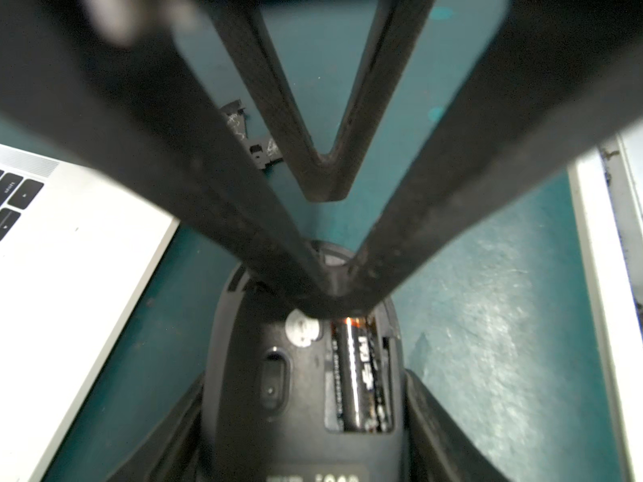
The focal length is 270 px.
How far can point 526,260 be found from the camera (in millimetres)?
112

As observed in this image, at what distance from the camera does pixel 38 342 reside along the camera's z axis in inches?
4.34

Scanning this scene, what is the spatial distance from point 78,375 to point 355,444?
0.111 m

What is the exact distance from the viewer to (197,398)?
7.6 centimetres

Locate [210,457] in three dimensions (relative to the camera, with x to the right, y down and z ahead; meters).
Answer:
(-0.026, 0.047, 0.062)

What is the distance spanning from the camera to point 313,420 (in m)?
0.065

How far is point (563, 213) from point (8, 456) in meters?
0.233

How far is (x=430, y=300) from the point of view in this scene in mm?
109

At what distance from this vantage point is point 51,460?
9.6 centimetres

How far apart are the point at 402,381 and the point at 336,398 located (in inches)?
0.80

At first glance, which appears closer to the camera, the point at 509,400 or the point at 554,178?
the point at 509,400

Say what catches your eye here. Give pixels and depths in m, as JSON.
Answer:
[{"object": "battery", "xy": [355, 376], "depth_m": 0.069}, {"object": "black mouse", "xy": [280, 400], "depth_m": 0.066}]

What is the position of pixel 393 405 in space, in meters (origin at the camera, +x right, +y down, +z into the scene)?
(0.018, 0.039, 0.071)

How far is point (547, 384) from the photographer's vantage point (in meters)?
0.096

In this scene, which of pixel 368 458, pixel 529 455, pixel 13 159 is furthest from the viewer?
pixel 13 159

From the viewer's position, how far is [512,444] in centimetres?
9.1

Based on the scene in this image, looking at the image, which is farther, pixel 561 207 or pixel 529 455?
pixel 561 207

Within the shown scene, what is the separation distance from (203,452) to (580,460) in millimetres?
110
